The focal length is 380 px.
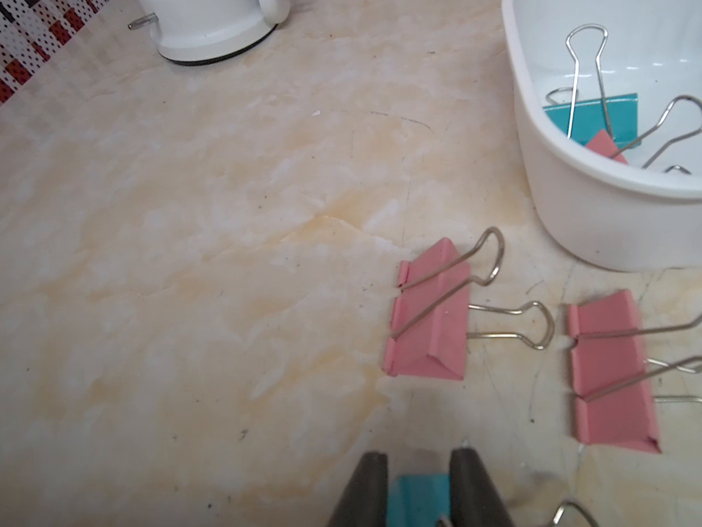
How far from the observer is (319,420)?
15.9cm

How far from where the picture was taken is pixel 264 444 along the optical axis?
0.527ft

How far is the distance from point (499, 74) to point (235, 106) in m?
0.198

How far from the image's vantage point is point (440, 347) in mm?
137

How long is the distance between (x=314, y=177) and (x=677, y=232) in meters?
0.188

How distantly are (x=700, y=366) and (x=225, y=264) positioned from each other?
0.732ft

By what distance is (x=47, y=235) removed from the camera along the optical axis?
27.6 centimetres

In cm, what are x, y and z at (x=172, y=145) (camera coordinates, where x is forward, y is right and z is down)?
(29.8, -12.6, -8.1)

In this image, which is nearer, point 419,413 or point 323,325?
point 419,413

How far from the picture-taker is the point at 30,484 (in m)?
0.183

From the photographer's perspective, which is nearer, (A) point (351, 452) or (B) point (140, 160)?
(A) point (351, 452)

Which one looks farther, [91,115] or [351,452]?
[91,115]

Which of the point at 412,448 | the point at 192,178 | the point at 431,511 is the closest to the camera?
the point at 431,511

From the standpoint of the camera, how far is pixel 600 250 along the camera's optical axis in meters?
0.143

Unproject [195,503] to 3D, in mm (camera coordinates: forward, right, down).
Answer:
(157, -57, 86)

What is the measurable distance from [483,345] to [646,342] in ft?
0.212

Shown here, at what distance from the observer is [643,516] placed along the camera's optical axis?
0.357ft

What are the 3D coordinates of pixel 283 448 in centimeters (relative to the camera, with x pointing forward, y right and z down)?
(15.7, -2.5, 6.9)

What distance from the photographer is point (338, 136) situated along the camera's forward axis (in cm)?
25.5

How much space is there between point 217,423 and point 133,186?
0.181m

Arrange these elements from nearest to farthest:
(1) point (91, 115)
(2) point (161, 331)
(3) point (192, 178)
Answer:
(2) point (161, 331) < (3) point (192, 178) < (1) point (91, 115)

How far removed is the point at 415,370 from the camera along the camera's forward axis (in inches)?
5.86

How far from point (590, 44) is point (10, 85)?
575mm
